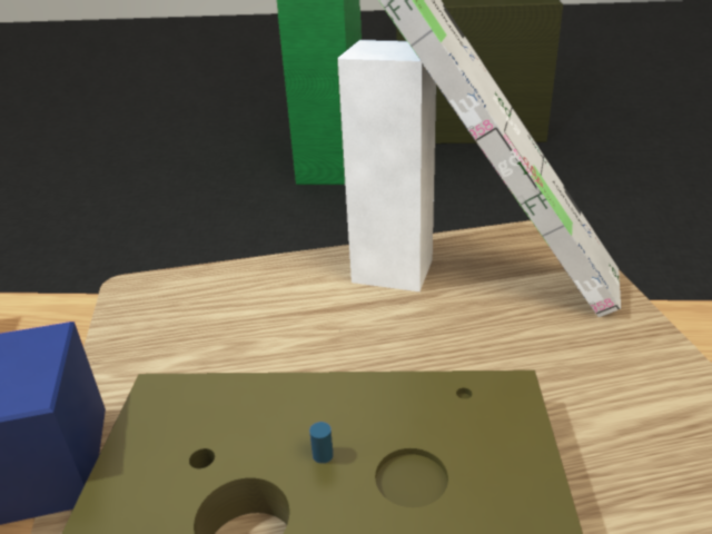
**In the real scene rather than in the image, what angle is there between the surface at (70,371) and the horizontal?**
About 90°.

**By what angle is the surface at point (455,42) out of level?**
About 53°.

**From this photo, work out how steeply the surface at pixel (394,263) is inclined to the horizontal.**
About 90°.

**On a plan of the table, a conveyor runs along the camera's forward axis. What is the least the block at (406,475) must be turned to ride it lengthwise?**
About 86°.

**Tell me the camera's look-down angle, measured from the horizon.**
About 32°.

